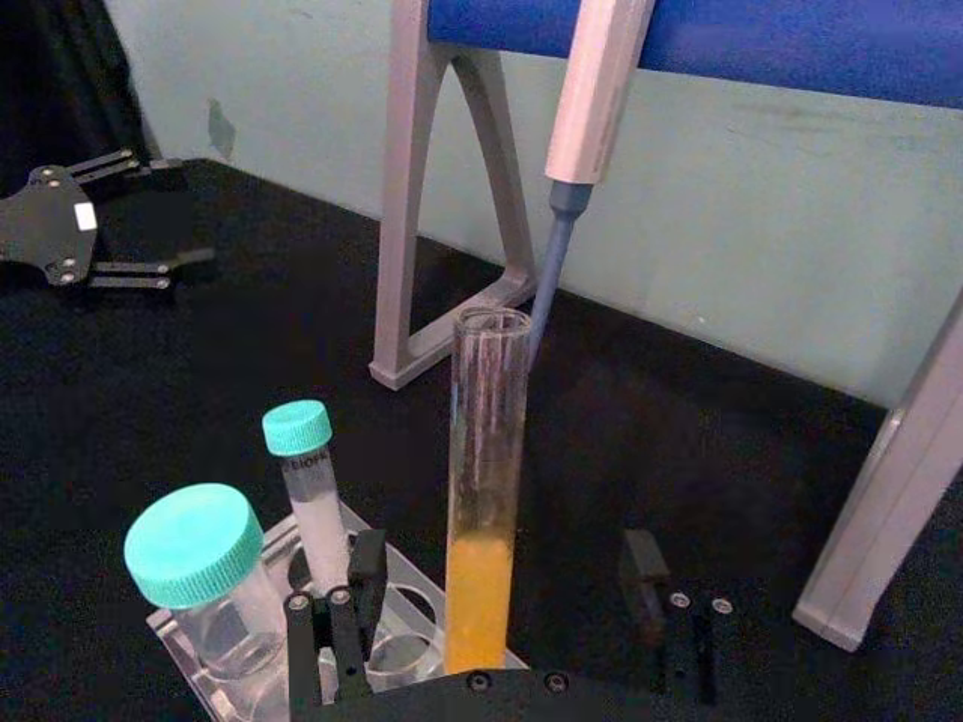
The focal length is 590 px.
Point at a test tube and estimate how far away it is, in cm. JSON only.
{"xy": [489, 354], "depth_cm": 13.0}
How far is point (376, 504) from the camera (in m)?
0.321
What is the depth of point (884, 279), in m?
0.333
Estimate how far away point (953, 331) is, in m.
0.193
